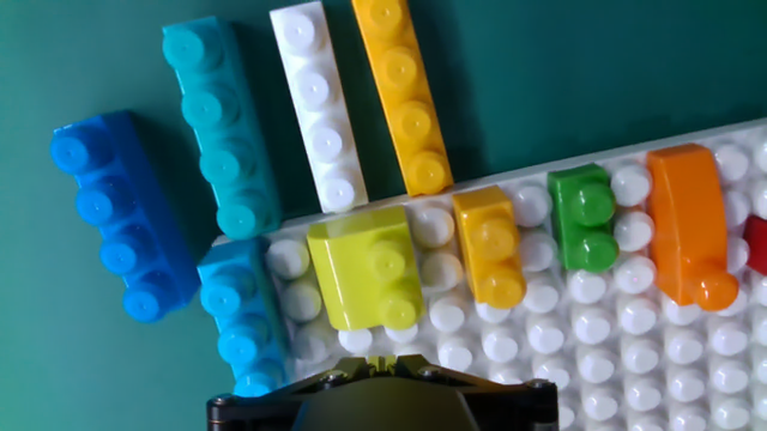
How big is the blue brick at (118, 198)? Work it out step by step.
Real size ≈ 12.1 cm
Edges: (84, 121), (168, 311)
Apparent size = √((168 − 84)² + (311 − 121)²) = 208 px
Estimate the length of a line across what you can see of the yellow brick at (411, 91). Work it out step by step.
Real size ≈ 3.0 cm
Edges: (381, 100), (428, 87)
Apparent size = √((428 − 381)² + (100 − 87)²) = 49 px
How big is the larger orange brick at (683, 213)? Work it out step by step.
Real size ≈ 10.2 cm
Edges: (672, 148), (701, 307)
Apparent size = √((701 − 672)² + (307 − 148)²) = 162 px
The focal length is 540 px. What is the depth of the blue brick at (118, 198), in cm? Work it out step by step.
Distance = focal length × real size ÷ apparent size = 540 × 12.1 ÷ 208 = 31.4 cm
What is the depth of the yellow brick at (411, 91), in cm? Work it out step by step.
Distance = focal length × real size ÷ apparent size = 540 × 3.0 ÷ 49 = 33.1 cm
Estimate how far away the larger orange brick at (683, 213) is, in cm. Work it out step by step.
Distance = focal length × real size ÷ apparent size = 540 × 10.2 ÷ 162 = 34.0 cm
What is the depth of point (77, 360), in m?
0.397
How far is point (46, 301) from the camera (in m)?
0.383
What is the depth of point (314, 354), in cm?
36.3
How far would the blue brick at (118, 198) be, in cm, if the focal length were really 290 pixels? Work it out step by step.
Distance = focal length × real size ÷ apparent size = 290 × 12.1 ÷ 208 = 16.9 cm
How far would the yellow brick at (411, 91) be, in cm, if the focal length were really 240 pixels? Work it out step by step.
Distance = focal length × real size ÷ apparent size = 240 × 3.0 ÷ 49 = 14.7 cm
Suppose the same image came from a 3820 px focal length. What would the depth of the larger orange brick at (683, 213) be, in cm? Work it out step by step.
Distance = focal length × real size ÷ apparent size = 3820 × 10.2 ÷ 162 = 240.5 cm
